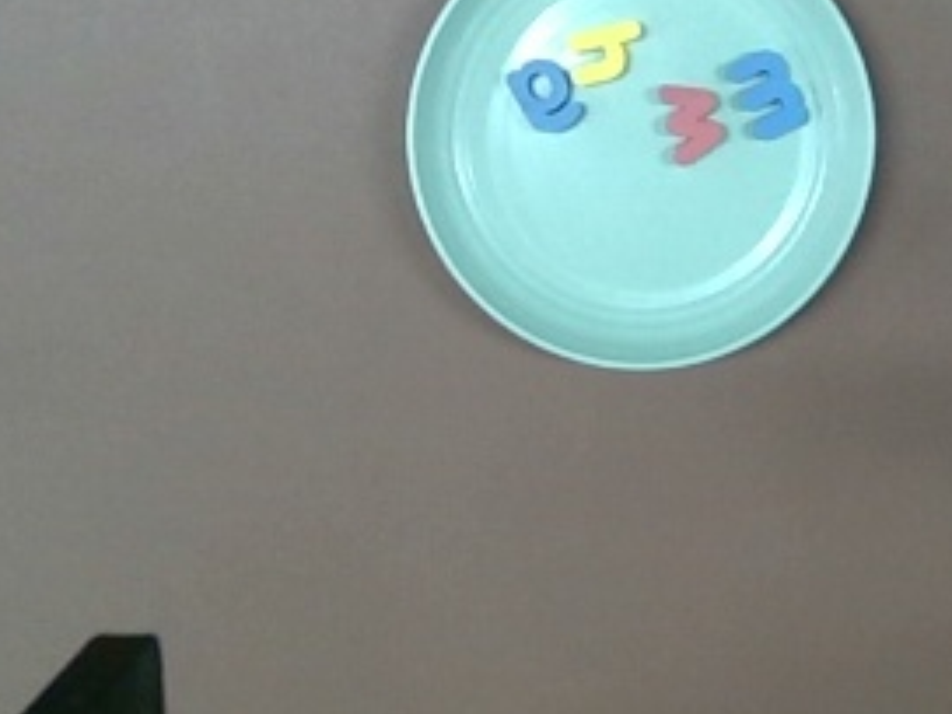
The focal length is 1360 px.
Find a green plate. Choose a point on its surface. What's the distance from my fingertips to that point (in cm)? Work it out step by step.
Where the fingertips would meet: pixel (566, 713), depth ≈ 16.4 cm
Green plate: pixel (568, 309), depth ≈ 59.6 cm
Forward = object depth - fingertip depth = 59.6 - 16.4 = 43.2 cm
Right of the fingertips ≈ -2.6 cm
Down from the fingertips ≈ -1.4 cm
Straight-line distance = √(forward² + right² + down²) = √(43.2² + (-2.6)² + (-1.4)²) = 43.3 cm
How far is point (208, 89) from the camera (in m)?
0.603
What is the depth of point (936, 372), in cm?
61.1
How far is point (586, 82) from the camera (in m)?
0.592
